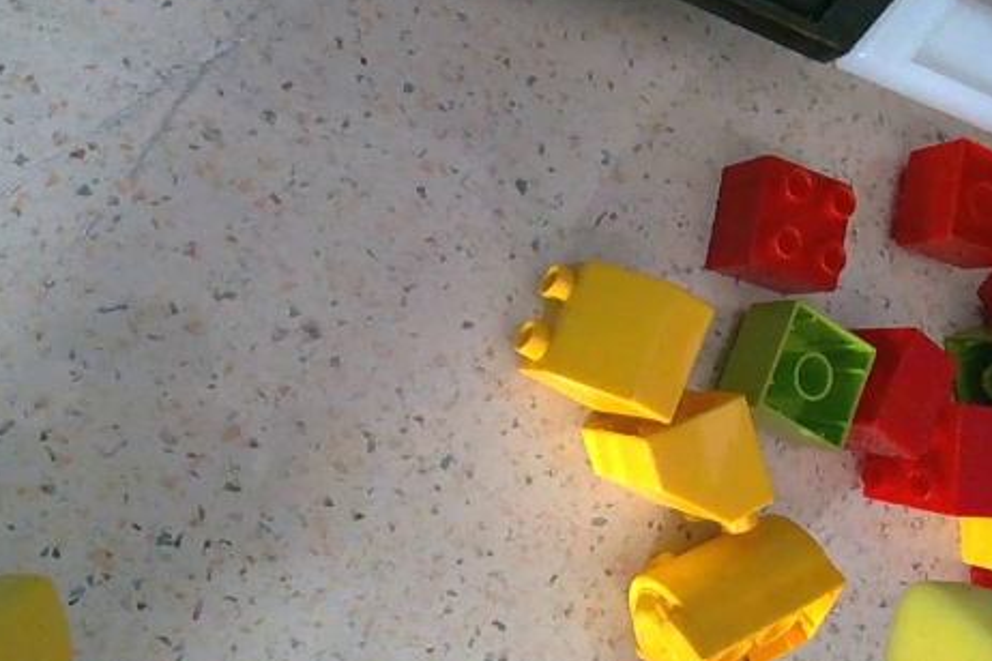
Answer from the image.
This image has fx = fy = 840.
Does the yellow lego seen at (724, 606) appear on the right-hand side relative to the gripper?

Yes

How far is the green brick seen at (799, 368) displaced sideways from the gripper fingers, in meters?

0.090 m right, approximately.

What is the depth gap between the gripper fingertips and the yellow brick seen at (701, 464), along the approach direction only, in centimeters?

9.7 cm from the fingertips.

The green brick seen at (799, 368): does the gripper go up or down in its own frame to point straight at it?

The gripper should go down.

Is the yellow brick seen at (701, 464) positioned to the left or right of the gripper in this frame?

right

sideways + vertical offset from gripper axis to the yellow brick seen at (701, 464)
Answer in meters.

You'd move 0.054 m right and 0.051 m down.

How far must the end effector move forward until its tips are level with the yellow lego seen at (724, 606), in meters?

Roughly 0.082 m.

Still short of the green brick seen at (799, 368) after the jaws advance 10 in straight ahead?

No

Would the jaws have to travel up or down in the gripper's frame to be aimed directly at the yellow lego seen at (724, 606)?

Move the gripper down.

